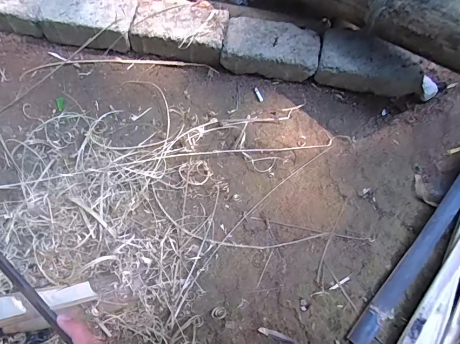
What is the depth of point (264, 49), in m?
0.702
